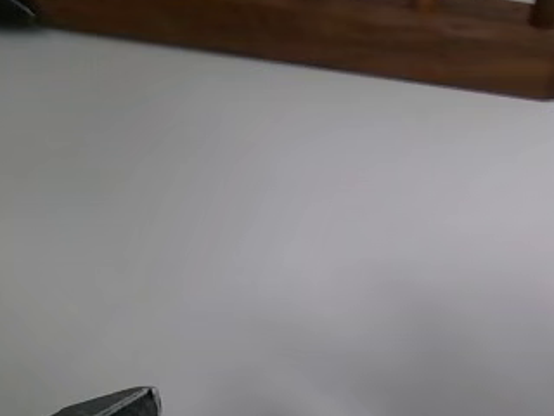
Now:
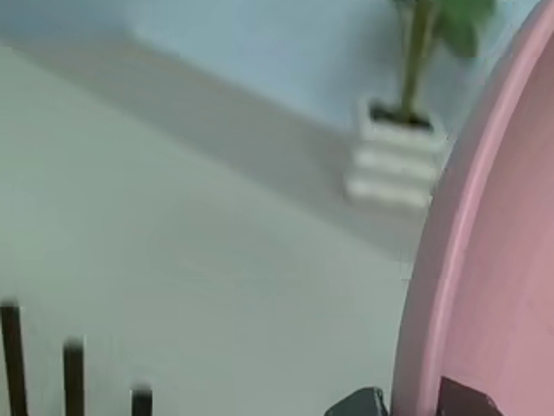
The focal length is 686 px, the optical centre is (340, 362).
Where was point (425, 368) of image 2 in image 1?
moved
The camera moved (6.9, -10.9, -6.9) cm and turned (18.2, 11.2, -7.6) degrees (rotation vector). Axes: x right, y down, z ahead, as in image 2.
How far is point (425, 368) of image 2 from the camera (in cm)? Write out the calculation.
In image 1: it moved, so can't triangulate
Depth ≈ 7.9 cm
